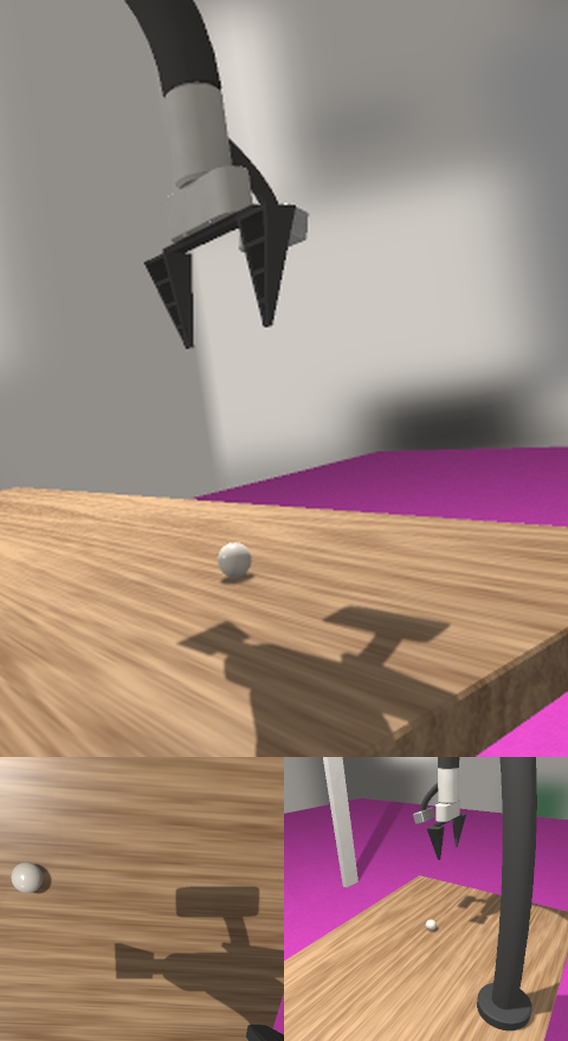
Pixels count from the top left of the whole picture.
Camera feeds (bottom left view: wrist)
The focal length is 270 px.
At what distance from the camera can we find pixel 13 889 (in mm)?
236

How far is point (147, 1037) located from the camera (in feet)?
0.999

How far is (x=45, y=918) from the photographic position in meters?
0.248

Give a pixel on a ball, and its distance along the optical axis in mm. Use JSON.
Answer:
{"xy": [27, 877], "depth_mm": 211}

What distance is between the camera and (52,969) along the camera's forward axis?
26.3cm

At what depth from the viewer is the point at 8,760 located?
211 mm

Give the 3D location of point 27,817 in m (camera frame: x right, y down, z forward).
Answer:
(-0.099, -0.070, 0.224)

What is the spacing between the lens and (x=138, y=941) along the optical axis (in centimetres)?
27.3

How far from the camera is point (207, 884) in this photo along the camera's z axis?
0.271 m

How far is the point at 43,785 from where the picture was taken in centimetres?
22.1
